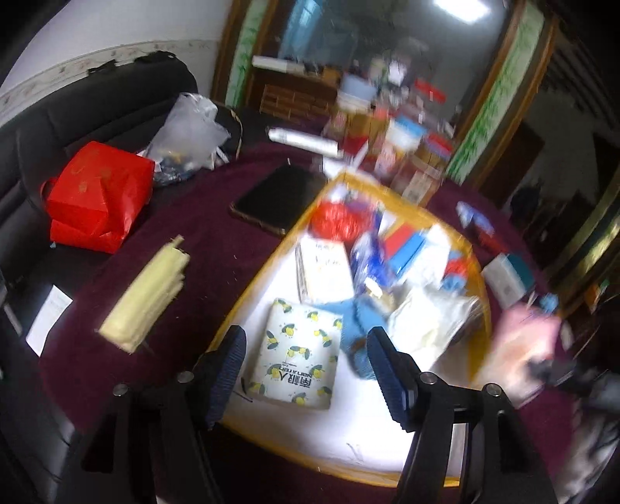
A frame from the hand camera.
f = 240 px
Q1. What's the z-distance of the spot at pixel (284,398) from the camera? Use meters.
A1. 0.127 m

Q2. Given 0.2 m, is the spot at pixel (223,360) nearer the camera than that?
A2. Yep

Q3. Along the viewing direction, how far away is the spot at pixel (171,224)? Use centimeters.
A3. 20.9 cm

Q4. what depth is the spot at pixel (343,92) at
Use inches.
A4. 14.2 in

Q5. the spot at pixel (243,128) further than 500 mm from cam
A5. Yep

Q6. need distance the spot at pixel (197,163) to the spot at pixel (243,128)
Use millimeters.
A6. 343 mm

